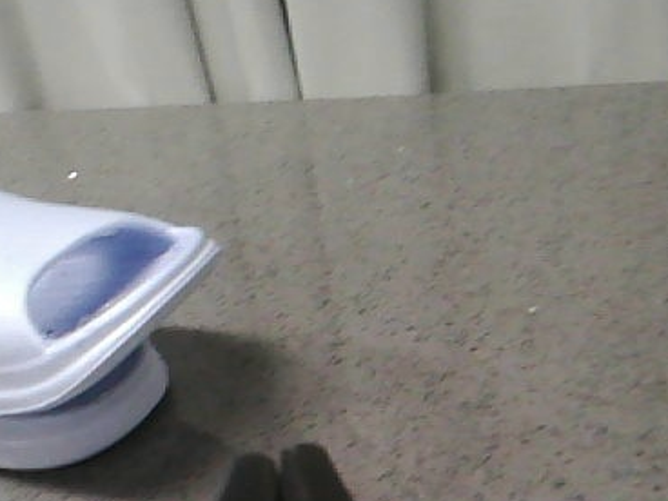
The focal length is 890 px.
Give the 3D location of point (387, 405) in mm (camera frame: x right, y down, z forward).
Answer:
(21, 61, 348)

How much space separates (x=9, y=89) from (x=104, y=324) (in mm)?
514

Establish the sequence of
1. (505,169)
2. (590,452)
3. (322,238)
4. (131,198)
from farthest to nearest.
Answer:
1. (131,198)
2. (505,169)
3. (322,238)
4. (590,452)

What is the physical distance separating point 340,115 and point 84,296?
0.328 meters

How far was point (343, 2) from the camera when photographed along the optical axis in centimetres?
61.9

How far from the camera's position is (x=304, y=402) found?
1.169 ft

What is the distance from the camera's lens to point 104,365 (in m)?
0.303

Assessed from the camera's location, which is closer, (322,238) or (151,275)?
(151,275)

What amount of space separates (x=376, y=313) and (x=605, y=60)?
0.921ft

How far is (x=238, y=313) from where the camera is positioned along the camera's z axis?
16.61 inches

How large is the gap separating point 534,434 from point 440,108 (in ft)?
1.065

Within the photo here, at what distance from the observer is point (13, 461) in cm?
34.0

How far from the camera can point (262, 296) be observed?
43.2 centimetres

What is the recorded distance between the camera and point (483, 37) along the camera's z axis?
2.026ft

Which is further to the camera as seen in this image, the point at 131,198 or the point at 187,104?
the point at 187,104

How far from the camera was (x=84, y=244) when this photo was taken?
1.074 ft

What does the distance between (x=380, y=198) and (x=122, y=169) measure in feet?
0.656

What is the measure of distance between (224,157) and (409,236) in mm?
184

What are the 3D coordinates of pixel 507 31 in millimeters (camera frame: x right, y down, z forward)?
(116, -146, 610)

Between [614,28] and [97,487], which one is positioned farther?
[614,28]

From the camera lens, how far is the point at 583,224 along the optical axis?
0.443 meters

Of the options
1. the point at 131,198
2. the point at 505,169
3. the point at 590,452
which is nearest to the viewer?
the point at 590,452

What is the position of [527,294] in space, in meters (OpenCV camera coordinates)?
(0.085, 0.020, 0.398)
